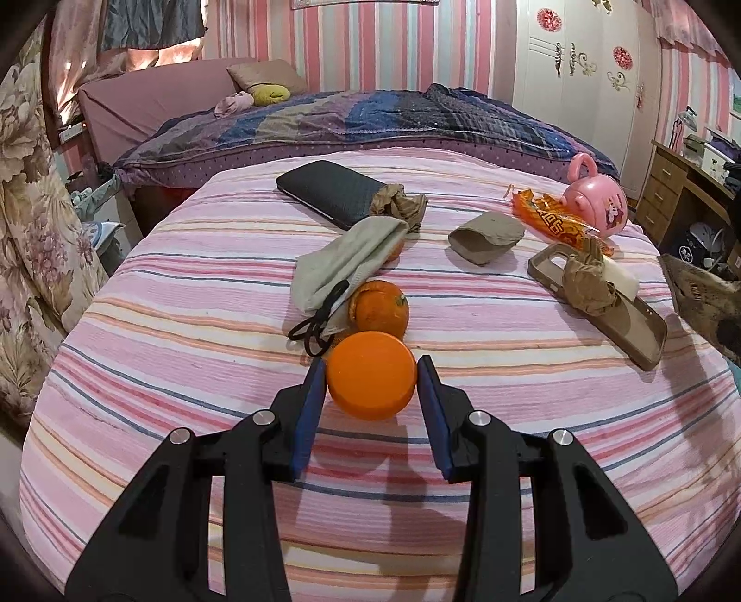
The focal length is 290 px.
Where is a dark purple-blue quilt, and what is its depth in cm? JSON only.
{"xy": [371, 121], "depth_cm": 75.7}
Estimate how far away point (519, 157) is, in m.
0.701
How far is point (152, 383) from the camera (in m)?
0.139
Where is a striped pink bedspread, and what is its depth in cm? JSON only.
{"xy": [185, 394], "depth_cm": 13.7}
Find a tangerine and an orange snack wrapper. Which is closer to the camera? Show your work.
Tangerine: at (380, 308), depth ~ 15.7 cm
Orange snack wrapper: at (551, 218), depth ~ 24.7 cm
Comparison: 15.7 < 24.7
Closer: tangerine
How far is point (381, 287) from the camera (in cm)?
16.2
